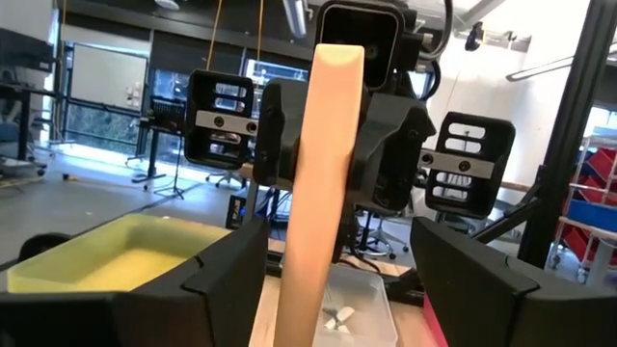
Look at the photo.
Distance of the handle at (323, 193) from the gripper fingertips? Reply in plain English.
The straight-line distance between the gripper tips and the handle at (323, 193) is 1.0 in.

